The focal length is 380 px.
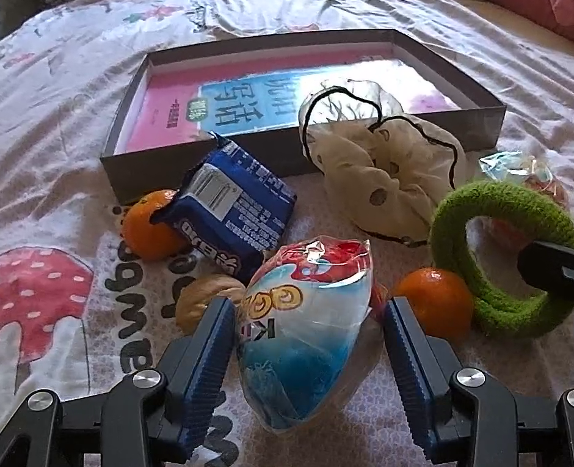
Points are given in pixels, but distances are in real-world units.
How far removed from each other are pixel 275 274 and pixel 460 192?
0.293 ft

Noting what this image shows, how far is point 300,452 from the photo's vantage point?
0.128m

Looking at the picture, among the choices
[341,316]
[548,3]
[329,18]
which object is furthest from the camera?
[548,3]

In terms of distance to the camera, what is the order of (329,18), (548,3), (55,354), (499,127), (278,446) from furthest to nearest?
(548,3) > (329,18) > (499,127) > (55,354) > (278,446)

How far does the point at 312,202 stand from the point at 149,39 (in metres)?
0.424

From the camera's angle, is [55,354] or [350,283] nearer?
[350,283]

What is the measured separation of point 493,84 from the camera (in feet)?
1.155

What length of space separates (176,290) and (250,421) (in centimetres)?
7.6

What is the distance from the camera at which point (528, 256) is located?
4.93 inches

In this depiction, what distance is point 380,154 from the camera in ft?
0.677

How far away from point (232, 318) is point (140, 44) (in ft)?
1.621

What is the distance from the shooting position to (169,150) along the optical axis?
22.0 centimetres

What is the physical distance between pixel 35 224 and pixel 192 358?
20.8 cm

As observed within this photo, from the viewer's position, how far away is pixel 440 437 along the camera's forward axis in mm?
65

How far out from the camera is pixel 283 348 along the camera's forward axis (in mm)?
102

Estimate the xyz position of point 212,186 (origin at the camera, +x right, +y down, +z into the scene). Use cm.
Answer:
(-3.5, -2.2, 17.5)

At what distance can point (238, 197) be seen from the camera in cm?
18.1

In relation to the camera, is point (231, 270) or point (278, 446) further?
point (231, 270)

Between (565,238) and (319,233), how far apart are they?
0.126 meters

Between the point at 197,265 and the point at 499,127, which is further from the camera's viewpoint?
the point at 499,127

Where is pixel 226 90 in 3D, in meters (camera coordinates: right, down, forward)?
(-0.060, -0.138, 0.346)

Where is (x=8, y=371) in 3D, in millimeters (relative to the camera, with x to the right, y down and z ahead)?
(-144, 73, 145)

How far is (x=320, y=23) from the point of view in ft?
1.647
